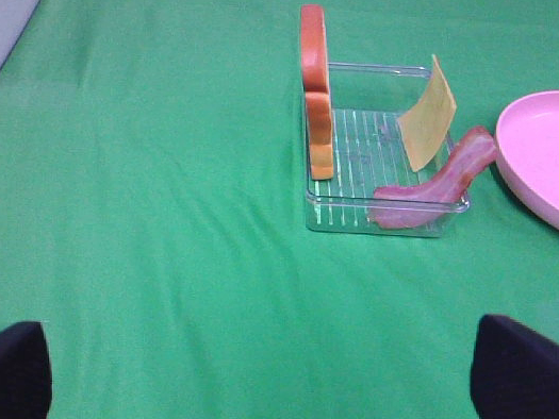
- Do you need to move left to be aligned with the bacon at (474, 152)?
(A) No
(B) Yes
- (A)
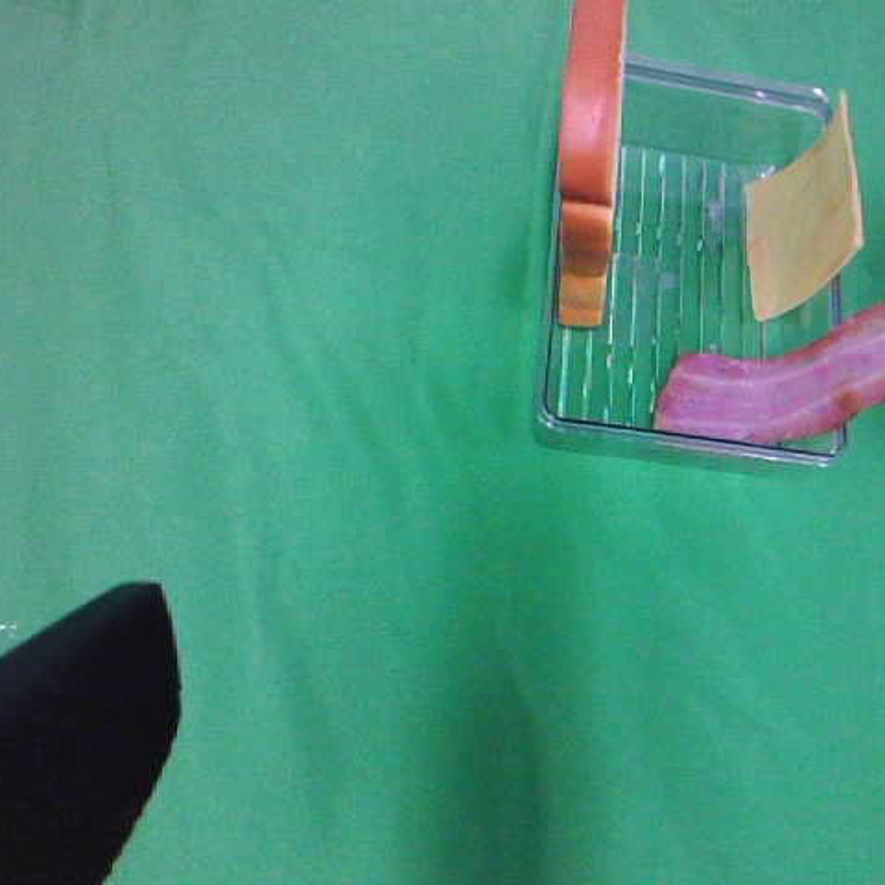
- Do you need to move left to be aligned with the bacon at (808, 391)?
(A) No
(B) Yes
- (A)
